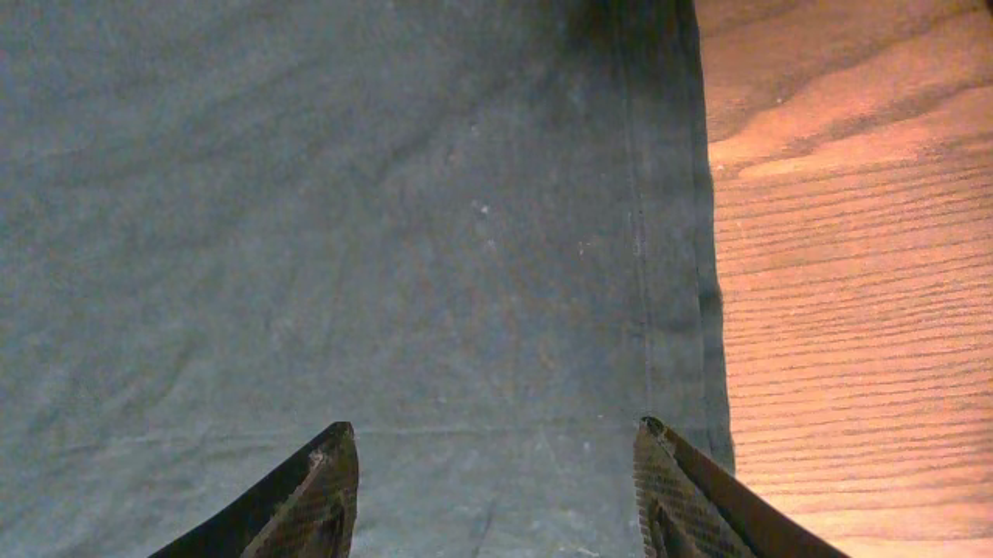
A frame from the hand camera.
Question: Where do I need to move, side to side and up and down, to be pointing at the T-shirt seen at (309, 219)?
Answer: Left 7.9 cm, then up 0.4 cm

Question: Where do I need to move, side to side and up and down, to be pointing at the stitched hem seen at (671, 231)?
Answer: Right 7.0 cm, then up 0.5 cm

Question: Along the gripper's pointing direction, would the stitched hem seen at (671, 231) lie beyond a 20 cm advance?
Answer: Nope

Question: Along the approach direction, how far must the gripper still advance to reach the T-shirt seen at (309, 219)?
Answer: Roughly 13.5 cm

